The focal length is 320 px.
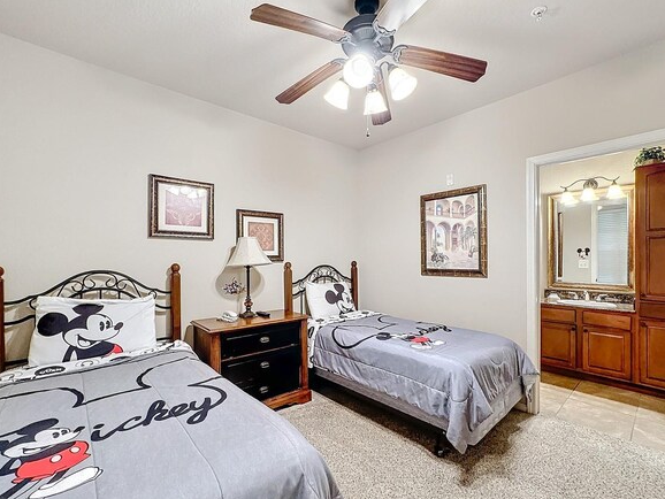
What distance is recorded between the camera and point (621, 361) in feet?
10.1

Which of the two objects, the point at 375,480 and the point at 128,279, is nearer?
the point at 375,480

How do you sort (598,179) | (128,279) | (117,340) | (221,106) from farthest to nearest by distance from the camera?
1. (598,179)
2. (221,106)
3. (128,279)
4. (117,340)

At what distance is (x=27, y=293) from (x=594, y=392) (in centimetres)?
480

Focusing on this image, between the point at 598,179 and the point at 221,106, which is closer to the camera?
the point at 221,106

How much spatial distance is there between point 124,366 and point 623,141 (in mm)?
3596

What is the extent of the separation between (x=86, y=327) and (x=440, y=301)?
9.72 feet

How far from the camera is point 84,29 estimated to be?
6.78ft

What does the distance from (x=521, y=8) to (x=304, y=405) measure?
3.24 m

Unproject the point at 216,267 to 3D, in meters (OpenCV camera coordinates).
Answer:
(-1.07, 0.17, 3.03)

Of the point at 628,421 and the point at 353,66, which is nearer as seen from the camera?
the point at 353,66

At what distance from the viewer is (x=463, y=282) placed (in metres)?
3.15

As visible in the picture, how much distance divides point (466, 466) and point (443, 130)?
295cm

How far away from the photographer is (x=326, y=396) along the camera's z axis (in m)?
3.06

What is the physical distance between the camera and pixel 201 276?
294 cm

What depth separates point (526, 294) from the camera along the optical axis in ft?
8.83

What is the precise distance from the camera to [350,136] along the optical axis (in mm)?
3776

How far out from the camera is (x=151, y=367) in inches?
73.4

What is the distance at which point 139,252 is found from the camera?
2611 mm

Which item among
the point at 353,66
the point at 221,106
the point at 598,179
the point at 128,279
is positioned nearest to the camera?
the point at 353,66

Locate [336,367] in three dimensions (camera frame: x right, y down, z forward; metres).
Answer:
(0.04, 1.03, 2.77)

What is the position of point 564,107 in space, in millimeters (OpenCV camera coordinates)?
(1854, -1131, 2508)

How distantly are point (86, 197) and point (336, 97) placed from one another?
1.93m
